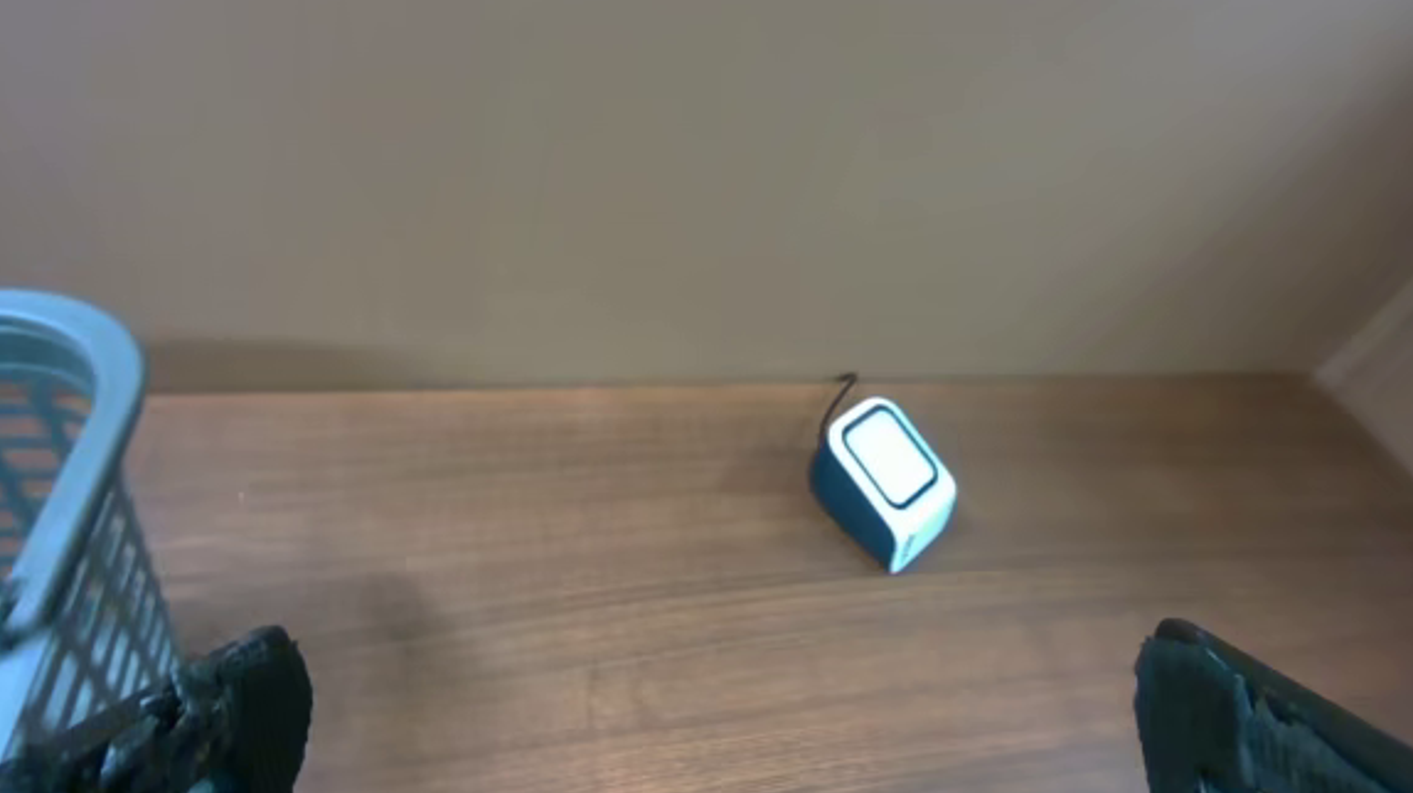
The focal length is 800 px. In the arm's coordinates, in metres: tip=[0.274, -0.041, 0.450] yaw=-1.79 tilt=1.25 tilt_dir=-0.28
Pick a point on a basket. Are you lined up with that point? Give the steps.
Basket: pixel (45, 582)
Spot straight below the gripper: below the image
Offset right in the image ≈ -0.200 m
Offset up in the image ≈ 0.099 m
Image right, in the arm's axes = (cos(yaw), sin(yaw)) = (cos(-1.79), sin(-1.79)) = (-0.217, -0.976)
Image up, in the arm's axes = (-sin(yaw), cos(yaw)) = (0.976, -0.217)
Move = offset right × image right + offset up × image up = -0.200 × (-0.217, -0.976) + 0.099 × (0.976, -0.217) = (0.140, 0.174) m
Goal = tip + move = (0.274, -0.041) + (0.140, 0.174) = (0.414, 0.133) m
Distance to move = √(0.140² + 0.174²) = 0.223 m
Lined up (within 0.02 m)? 0.223 ≥ 0.02, so no
